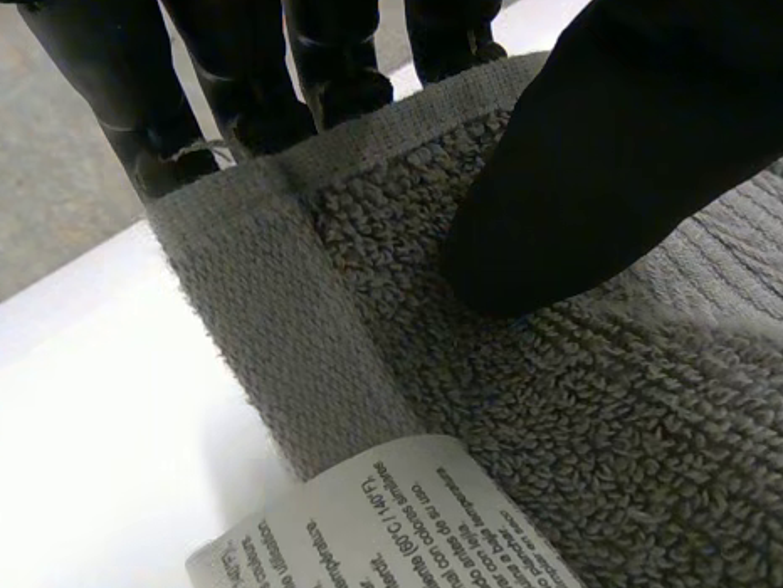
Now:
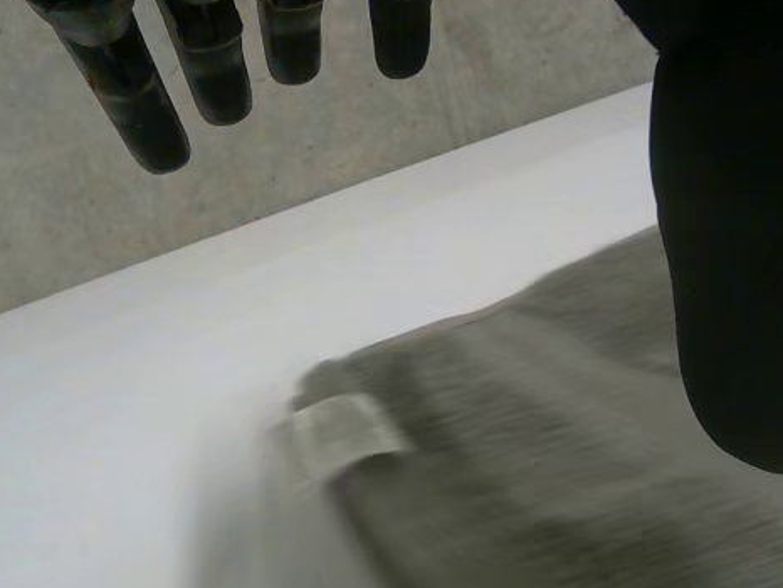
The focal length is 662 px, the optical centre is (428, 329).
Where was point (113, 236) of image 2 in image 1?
[55, 220]
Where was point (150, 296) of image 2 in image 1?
[121, 281]
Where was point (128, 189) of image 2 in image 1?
[60, 158]
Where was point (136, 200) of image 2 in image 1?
[74, 171]
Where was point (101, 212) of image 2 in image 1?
[33, 193]
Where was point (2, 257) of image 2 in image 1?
out of view
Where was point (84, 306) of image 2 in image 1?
[42, 310]
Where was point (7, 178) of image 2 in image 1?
out of view
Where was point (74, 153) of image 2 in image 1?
out of view
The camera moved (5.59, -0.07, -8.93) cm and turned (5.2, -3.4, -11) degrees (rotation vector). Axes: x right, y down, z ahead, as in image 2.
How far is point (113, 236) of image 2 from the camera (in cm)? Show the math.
In image 1: (55, 220)
Lens distortion: small
Corrected for the turn = (55, 220) rotated by (-5.2, 3.4, 11) degrees = (130, 221)
Disparity in x = 130 − 113 = 17 px
Pixels from centre = 130 − 428 = -298 px
Depth = (focal length × move right − pixels from centre × move ahead) ÷ disparity = (662 × 5.59 − (-298) × (-8.93)) ÷ 17 = (3700.58 − 2661.14) ÷ 17 = 1039.44 ÷ 17 = 61.1 cm
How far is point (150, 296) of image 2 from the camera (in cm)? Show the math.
In image 1: (121, 281)
Lens distortion: small
Corrected for the turn = (121, 281) rotated by (-5.2, 3.4, 11) degrees = (178, 289)
Disparity in x = 178 − 150 = 28 px
Pixels from centre = 178 − 428 = -250 px
Depth = (focal length × move right − pixels from centre × move ahead) ÷ disparity = (662 × 5.59 − (-250) × (-8.93)) ÷ 28 = (3700.58 − 2232.5) ÷ 28 = 1468.08 ÷ 28 = 52.4 cm
